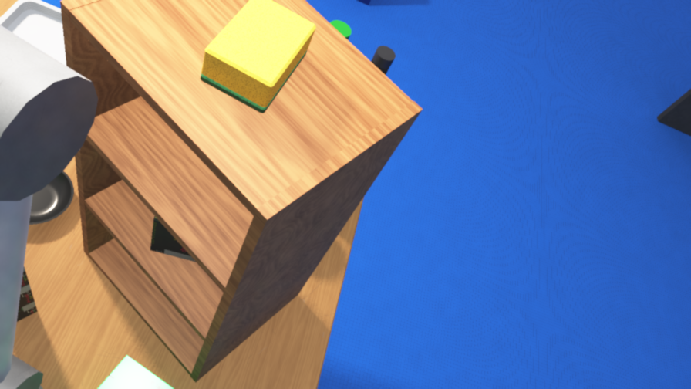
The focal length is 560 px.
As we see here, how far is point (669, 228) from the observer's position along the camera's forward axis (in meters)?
2.231

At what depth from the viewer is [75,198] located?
0.801 meters

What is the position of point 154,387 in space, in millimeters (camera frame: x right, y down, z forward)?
(-216, 217, 636)

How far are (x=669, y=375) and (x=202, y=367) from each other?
5.708 feet

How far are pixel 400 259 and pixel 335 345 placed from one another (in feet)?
1.170

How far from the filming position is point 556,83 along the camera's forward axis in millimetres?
2508

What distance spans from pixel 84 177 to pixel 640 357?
6.011 feet

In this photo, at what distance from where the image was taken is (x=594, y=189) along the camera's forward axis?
2.209 m

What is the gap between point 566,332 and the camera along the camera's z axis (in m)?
1.793

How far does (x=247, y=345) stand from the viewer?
772 mm

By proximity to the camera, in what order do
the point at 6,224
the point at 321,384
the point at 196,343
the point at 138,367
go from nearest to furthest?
the point at 6,224 → the point at 138,367 → the point at 196,343 → the point at 321,384

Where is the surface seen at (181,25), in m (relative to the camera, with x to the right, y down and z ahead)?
(-0.133, -0.137, 0.456)

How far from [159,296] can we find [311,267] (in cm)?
21.4

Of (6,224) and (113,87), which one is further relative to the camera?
(113,87)

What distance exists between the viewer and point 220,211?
0.537 metres

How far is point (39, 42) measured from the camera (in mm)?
919

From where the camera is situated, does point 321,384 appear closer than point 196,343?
No

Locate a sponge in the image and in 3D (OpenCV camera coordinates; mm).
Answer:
[257,53], at (-66, -105, 420)
